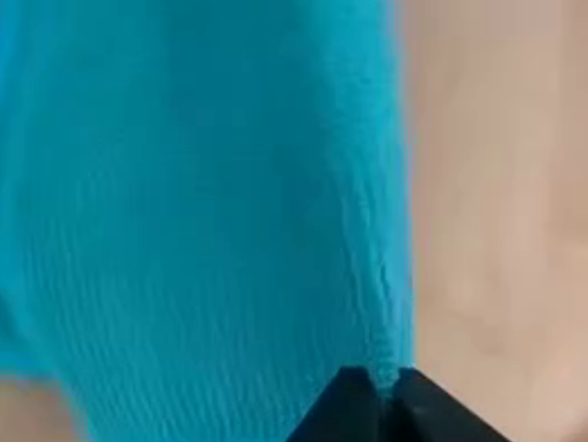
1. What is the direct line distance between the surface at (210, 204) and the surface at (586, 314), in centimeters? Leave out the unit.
11.8
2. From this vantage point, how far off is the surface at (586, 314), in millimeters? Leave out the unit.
200
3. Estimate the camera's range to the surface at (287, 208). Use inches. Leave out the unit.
5.2
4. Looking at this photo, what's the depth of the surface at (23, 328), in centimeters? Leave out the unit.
14.0
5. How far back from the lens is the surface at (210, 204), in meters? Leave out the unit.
0.139
